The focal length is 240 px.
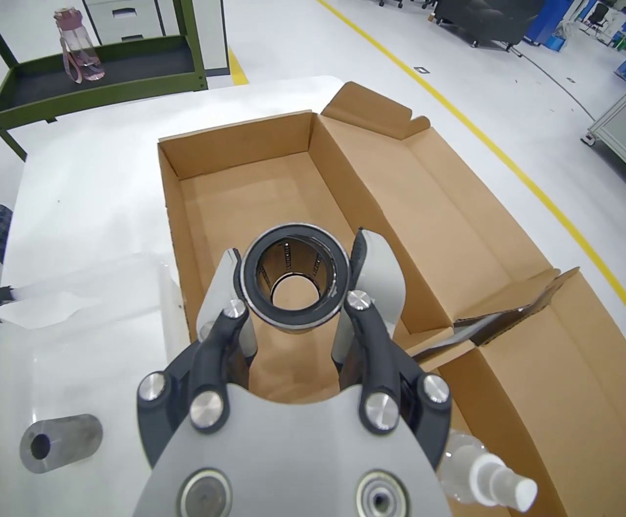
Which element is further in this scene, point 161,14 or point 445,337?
point 161,14

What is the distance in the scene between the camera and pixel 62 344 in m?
0.233

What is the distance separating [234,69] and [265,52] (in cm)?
36.8

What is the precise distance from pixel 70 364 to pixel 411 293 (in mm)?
359

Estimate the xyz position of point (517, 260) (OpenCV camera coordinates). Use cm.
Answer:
(31.8, 1.8, 32.1)

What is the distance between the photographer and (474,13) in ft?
7.377

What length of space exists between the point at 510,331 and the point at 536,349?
4.1 cm

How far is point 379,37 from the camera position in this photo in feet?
7.162

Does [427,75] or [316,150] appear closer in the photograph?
[316,150]

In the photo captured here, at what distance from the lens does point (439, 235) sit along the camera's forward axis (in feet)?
0.894

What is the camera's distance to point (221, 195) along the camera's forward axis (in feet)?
1.081

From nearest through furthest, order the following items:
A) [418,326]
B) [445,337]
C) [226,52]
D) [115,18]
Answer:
[445,337]
[418,326]
[115,18]
[226,52]

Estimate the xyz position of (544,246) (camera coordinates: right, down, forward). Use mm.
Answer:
(1253, -8, 1102)

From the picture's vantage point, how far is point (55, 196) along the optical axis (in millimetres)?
319

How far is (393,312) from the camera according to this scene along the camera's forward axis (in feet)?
0.317

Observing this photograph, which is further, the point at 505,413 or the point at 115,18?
the point at 115,18

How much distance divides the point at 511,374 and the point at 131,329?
37.1 centimetres

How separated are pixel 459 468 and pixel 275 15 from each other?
3257mm

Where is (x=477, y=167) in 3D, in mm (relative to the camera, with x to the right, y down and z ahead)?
(1061, -488, 1339)

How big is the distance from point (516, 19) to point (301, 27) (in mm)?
2530

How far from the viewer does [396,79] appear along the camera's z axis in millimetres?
1784

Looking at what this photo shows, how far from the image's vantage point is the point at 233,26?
6.593ft

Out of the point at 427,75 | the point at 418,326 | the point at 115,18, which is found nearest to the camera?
the point at 418,326
